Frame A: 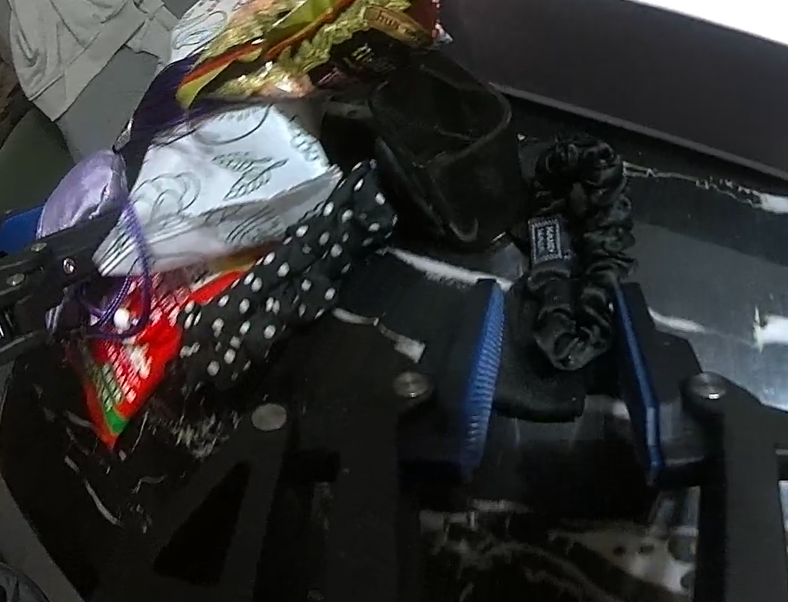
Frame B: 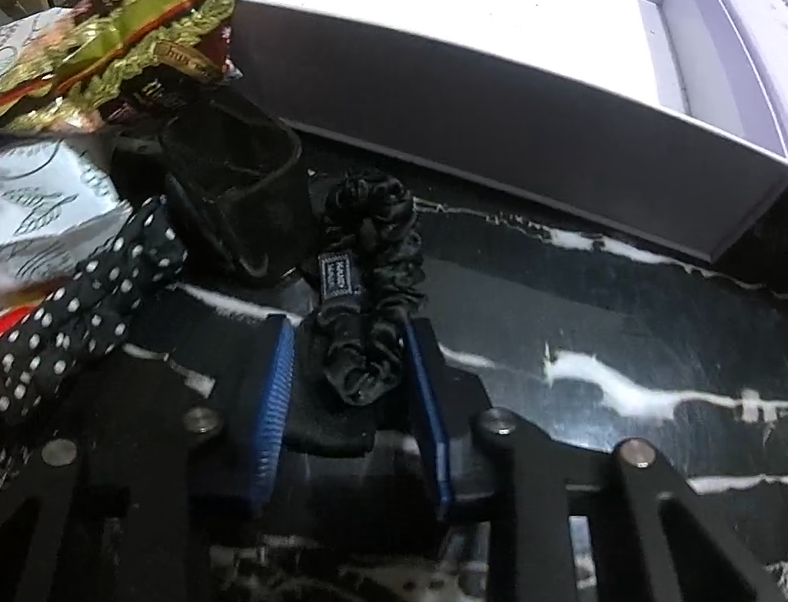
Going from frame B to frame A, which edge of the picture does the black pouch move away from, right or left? Left.
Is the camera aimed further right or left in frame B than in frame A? Right.
